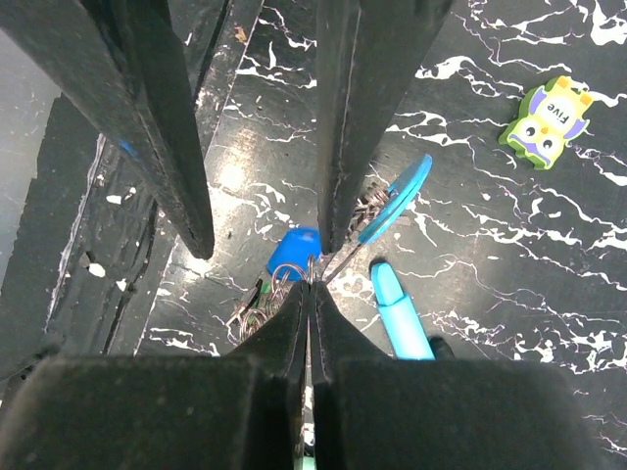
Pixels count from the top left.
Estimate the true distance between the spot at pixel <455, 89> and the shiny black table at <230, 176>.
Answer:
8.7 inches
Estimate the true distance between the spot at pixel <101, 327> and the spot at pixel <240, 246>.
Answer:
6.9 inches
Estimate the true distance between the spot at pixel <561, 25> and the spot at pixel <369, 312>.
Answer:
12.2 inches
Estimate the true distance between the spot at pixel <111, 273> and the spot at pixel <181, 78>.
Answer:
13.7 inches
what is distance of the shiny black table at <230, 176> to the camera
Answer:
14.3 inches
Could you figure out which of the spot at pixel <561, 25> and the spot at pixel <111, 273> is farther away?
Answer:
the spot at pixel <111, 273>
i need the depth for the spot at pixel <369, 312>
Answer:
15.0 inches
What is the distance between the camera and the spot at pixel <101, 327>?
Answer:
15.7 inches
